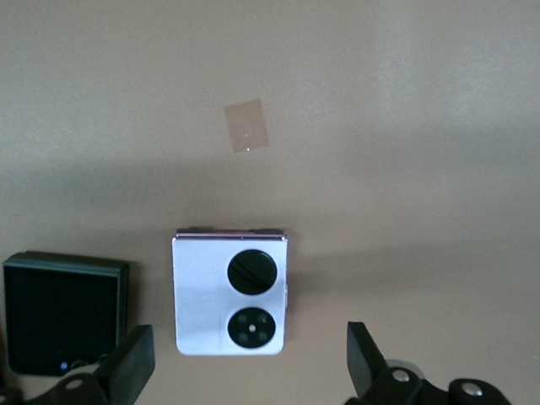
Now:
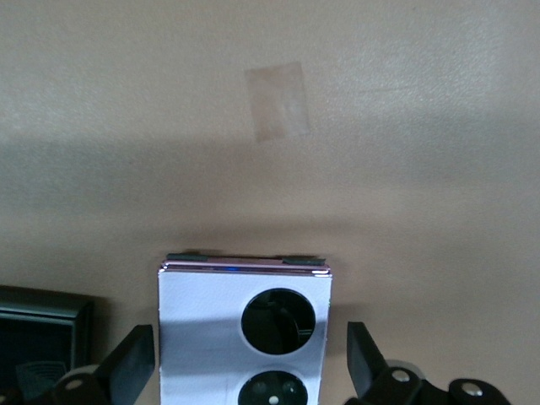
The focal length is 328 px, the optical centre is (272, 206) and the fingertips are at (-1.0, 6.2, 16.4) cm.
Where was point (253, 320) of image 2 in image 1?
[235, 271]
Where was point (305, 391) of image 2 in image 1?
[273, 322]
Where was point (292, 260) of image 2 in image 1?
[260, 231]
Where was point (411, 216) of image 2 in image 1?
[344, 200]
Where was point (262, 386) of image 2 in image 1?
[244, 318]
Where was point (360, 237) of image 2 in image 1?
[309, 216]
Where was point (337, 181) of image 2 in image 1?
[290, 177]
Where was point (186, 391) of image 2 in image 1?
[193, 322]
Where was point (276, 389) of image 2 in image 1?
[253, 320]
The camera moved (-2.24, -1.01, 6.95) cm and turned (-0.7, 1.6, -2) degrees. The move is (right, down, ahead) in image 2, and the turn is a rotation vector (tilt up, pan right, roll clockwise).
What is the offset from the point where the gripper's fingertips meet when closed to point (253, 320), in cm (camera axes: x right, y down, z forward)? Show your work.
Same point in image 1: (235, 271)
Lens distortion: small
Corrected for the turn = (235, 271) rotated by (0.7, -1.6, 2) degrees = (224, 266)
Disparity in y = 266 - 320 = -54 px
Pixels from centre = 266 - 206 = 60 px
Depth = (focal length * move down - pixels from centre * move ahead) / disparity = (328 * (-1.01) - 60 * 6.95) / (-54) = (-331.28 - 417) / (-54) = -748.28 / (-54) = 13.9 cm
Right of the camera = (x - centre x) * depth / focal length = (253 - 272) * 13.9 / 328 = -0.8 cm
Down from the camera = (y - centre y) * depth / focal length = (320 - 206) * 13.9 / 328 = 4.8 cm
From the fingertips = (right, down, depth) - fingertips = (-0.8, 4.8, 13.9) - (-1.0, 6.2, 16.4) = (0.2, -1.4, -2.5) cm
Between the fingers? maybe
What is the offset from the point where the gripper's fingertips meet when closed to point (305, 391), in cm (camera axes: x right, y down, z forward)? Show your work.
Same point in image 1: (273, 322)
Lens distortion: small
Corrected for the turn = (273, 322) rotated by (0.7, -1.6, 2) degrees = (260, 317)
Disparity in y = 317 - 391 = -74 px
Pixels from centre = 317 - 206 = 111 px
Depth = (focal length * move down - pixels from centre * move ahead) / disparity = (328 * (-1.01) - 111 * 6.95) / (-74) = (-331.28 - 771.45) / (-74) = -1102.73 / (-74) = 14.9 cm
Right of the camera = (x - centre x) * depth / focal length = (305 - 272) * 14.9 / 328 = 1.5 cm
Down from the camera = (y - centre y) * depth / focal length = (391 - 206) * 14.9 / 328 = 8.4 cm
From the fingertips = (right, down, depth) - fingertips = (1.5, 8.4, 14.9) - (-1.0, 6.2, 16.4) = (2.5, 2.2, -1.5) cm
Between the fingers? no
